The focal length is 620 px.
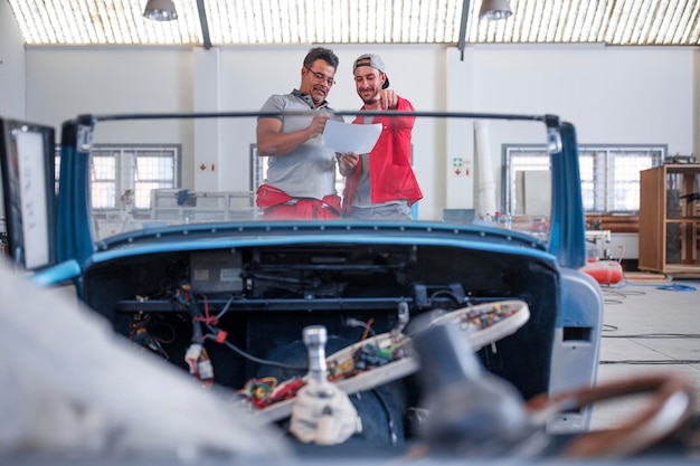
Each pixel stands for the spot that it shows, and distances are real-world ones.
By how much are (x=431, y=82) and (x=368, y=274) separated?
441 inches

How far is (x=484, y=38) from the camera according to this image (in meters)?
12.5

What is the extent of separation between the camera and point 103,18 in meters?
12.2

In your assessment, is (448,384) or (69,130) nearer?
(448,384)

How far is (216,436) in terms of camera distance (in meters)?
0.66

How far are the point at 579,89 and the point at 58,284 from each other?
12.6 meters

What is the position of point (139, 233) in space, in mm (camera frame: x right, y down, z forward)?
(-673, 0, 1978)

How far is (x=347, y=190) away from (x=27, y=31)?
12.1m

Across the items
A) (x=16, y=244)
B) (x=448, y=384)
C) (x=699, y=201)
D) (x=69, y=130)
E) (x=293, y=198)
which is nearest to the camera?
(x=448, y=384)

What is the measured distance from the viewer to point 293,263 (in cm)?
196

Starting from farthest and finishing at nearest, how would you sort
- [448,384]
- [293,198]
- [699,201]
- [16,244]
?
[699,201]
[293,198]
[16,244]
[448,384]

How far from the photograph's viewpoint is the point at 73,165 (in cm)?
179

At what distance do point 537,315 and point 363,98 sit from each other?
5.59 feet

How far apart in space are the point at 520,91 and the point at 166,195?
1019cm

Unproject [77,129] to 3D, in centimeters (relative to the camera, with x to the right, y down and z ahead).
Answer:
(-78, -30, 176)

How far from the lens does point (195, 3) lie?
1194 centimetres

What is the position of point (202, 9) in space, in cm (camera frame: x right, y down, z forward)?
(-280, -425, 1177)

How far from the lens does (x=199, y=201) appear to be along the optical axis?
423 centimetres

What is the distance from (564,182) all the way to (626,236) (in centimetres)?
1176

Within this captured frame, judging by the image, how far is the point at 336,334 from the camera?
203cm

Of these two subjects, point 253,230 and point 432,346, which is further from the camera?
point 253,230

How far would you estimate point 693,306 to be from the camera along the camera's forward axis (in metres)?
7.36

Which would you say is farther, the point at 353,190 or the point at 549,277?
the point at 353,190
